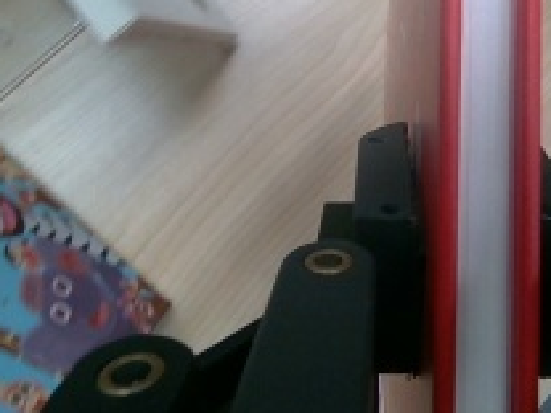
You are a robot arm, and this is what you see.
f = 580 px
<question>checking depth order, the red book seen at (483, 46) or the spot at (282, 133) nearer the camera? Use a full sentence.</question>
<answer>Depth-wise, of the red book seen at (483, 46) and the spot at (282, 133), the nearer is the red book seen at (483, 46).</answer>
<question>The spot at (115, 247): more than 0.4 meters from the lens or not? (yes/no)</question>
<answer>no</answer>
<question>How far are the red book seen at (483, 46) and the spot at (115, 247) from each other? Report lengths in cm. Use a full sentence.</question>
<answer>The vector from the red book seen at (483, 46) to the spot at (115, 247) has a length of 29.2 centimeters.</answer>
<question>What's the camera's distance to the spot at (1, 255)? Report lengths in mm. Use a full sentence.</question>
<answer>The camera is separated from the spot at (1, 255) by 274 millimeters.</answer>
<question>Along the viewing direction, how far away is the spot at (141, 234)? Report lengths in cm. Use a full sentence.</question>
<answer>The distance between the lens and the spot at (141, 234) is 33.5 centimeters.</answer>
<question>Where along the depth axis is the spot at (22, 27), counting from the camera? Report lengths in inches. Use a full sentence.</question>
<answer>The depth of the spot at (22, 27) is 12.9 inches.</answer>
